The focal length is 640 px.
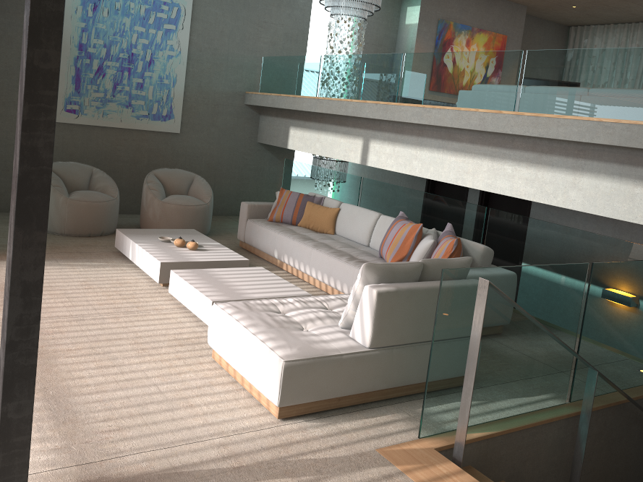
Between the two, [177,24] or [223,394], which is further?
[177,24]

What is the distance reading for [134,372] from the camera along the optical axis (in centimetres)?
410

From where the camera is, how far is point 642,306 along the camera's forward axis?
15.6ft

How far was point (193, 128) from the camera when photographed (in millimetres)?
9437

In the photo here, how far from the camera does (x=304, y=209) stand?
25.0ft

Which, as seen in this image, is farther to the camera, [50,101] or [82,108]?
[82,108]

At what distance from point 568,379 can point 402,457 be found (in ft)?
5.11

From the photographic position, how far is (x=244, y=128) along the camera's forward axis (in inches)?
389

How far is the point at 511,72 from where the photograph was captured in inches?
227

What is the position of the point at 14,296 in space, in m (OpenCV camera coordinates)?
(-1.20, 0.21, 2.52)

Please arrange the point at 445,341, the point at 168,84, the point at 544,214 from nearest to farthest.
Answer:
the point at 445,341
the point at 544,214
the point at 168,84

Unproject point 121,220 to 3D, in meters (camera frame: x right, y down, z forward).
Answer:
(-2.71, -0.28, 8.70)

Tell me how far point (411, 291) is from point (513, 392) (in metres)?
0.91

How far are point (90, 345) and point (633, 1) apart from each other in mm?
10416

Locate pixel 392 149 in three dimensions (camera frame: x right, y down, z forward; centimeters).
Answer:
(82, -105, 732)

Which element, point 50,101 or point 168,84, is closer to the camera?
point 50,101

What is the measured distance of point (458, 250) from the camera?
17.8ft

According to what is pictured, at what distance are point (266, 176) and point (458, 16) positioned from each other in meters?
4.52

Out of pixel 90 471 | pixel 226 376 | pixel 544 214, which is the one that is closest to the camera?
pixel 90 471

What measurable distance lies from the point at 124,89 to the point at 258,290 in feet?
15.7

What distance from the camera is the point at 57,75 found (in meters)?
2.40

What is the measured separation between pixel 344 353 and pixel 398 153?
3860 millimetres

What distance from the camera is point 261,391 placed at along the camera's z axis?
3.77 m
